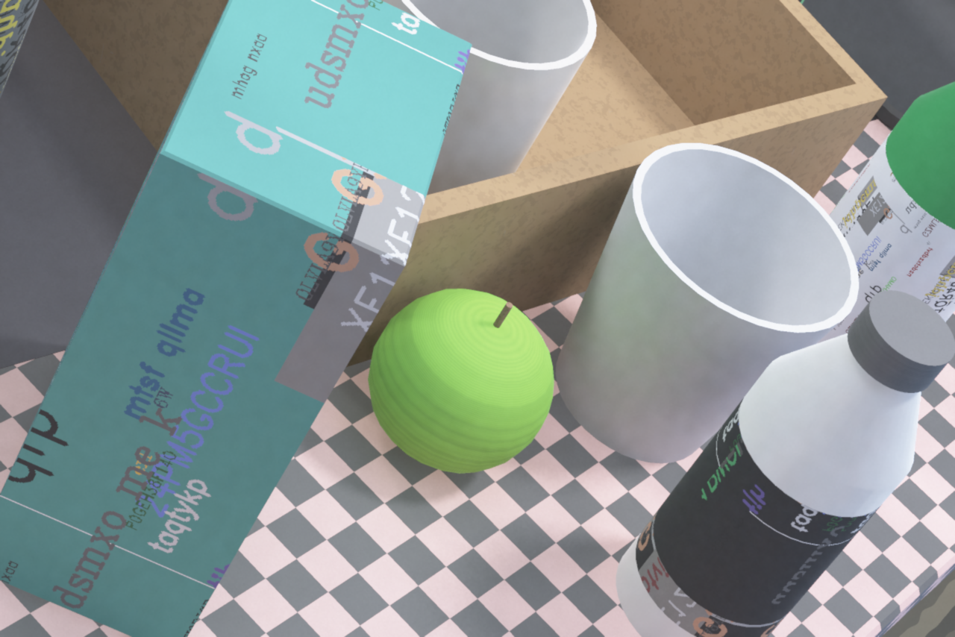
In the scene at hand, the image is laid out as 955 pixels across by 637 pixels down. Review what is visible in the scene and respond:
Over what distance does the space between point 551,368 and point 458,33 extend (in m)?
0.156

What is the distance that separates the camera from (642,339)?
815 millimetres

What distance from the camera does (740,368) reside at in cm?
81.1

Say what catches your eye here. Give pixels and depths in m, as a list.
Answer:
- bottle (787, 479): 0.739 m

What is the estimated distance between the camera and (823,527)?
74.8 cm

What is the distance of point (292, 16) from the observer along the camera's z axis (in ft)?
2.125

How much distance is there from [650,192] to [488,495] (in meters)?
0.123

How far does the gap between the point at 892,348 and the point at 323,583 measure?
7.57 inches

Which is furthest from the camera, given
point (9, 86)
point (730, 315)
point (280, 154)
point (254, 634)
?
point (9, 86)

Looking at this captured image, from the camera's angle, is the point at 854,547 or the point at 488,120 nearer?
the point at 488,120

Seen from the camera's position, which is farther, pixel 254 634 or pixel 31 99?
pixel 31 99

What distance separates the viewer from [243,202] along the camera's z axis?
1.953 feet

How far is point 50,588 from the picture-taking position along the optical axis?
27.60 inches

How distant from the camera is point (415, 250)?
78.8cm

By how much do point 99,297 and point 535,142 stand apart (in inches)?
14.02

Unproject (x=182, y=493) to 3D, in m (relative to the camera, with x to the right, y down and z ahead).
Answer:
(-0.082, 0.049, 0.666)

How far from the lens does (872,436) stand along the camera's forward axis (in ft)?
2.394

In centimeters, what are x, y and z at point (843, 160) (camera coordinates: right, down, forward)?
(15.9, -6.9, 104.3)
